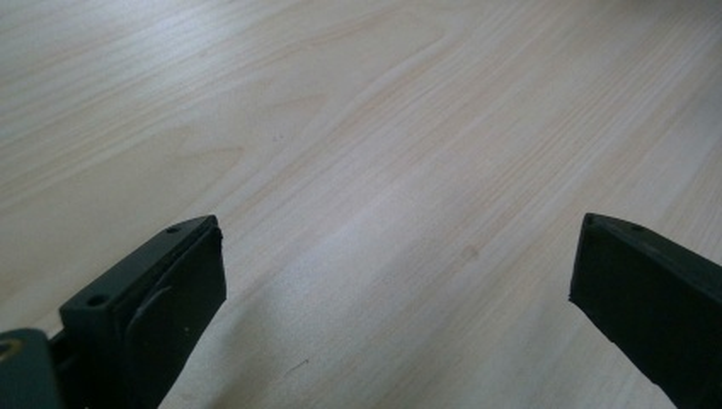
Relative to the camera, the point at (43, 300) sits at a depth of 4.4 inches.
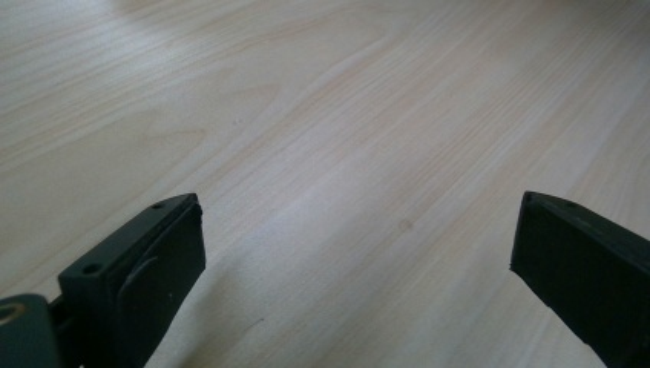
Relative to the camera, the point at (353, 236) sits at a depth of 5.2 inches.
